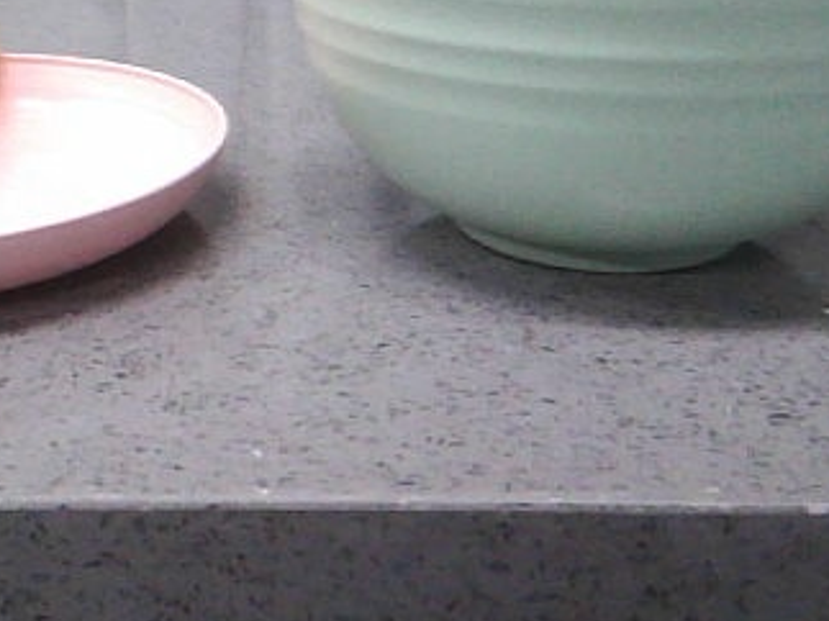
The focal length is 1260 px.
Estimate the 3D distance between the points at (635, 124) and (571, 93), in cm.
1.6
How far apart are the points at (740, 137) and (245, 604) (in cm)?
15.4
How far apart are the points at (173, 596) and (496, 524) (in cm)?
6.8
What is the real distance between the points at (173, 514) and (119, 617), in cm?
2.7
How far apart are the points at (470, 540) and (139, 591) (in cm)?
6.8
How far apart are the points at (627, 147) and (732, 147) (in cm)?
2.4
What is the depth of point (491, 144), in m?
0.305
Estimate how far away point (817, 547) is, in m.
0.253
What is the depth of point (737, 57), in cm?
27.8
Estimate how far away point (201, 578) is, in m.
0.258
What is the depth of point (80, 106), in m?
0.464
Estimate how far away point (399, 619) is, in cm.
26.1
